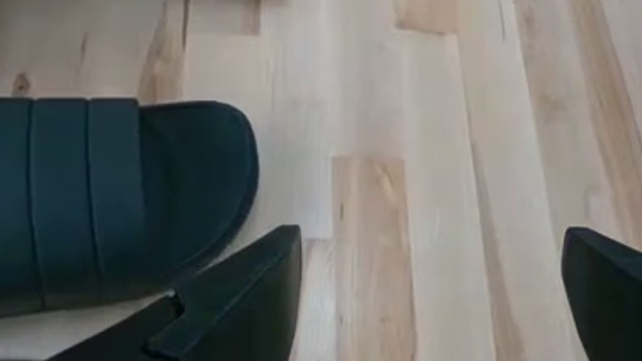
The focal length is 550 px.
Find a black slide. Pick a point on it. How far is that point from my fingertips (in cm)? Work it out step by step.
Where the fingertips would meet: pixel (436, 249), depth ≈ 11.0 cm
Black slide: pixel (57, 213), depth ≈ 22.9 cm
Forward = object depth − fingertip depth = 22.9 − 11.0 = 11.9 cm
Right of the fingertips ≈ -14.7 cm
Down from the fingertips ≈ 0.6 cm
Total distance = √(forward² + right² + down²) = √(11.9² + (-14.7)² + 0.6²) = 18.9 cm
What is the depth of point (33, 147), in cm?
23.6
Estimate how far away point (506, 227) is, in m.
0.34
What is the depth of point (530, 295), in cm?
32.3
